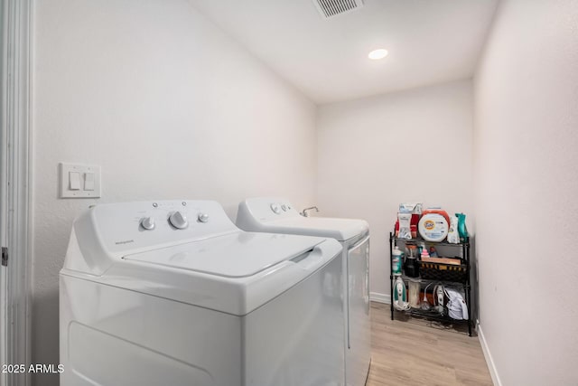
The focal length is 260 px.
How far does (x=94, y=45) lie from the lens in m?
1.04

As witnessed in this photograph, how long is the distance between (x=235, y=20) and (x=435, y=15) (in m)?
1.22

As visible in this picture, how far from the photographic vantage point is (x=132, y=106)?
3.88ft

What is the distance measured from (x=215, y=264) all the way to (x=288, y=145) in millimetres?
1917

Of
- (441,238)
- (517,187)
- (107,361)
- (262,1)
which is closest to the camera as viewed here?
(107,361)

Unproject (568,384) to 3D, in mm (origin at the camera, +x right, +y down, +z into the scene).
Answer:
(791, 542, 732)

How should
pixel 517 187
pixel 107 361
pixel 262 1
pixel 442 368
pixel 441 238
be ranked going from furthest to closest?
pixel 441 238, pixel 442 368, pixel 262 1, pixel 517 187, pixel 107 361

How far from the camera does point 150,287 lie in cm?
63

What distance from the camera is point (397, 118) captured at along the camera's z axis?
105 inches

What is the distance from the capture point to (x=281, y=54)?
1.99 meters

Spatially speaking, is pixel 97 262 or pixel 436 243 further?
pixel 436 243

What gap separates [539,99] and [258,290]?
1.15 metres

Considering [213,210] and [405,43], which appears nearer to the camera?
[213,210]

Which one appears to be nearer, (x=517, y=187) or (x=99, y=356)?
(x=99, y=356)

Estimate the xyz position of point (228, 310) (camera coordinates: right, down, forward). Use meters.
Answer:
(-0.12, 0.24, 0.52)

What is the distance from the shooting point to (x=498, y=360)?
1.47m

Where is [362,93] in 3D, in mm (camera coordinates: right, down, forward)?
(776, -1048, 2730)

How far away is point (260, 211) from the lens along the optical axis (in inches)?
64.7

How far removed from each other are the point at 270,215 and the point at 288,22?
1.21 metres

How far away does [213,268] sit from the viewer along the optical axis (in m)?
0.62

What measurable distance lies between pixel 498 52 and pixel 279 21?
4.19 feet

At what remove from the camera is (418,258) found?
7.89 ft

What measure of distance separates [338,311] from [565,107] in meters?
1.00
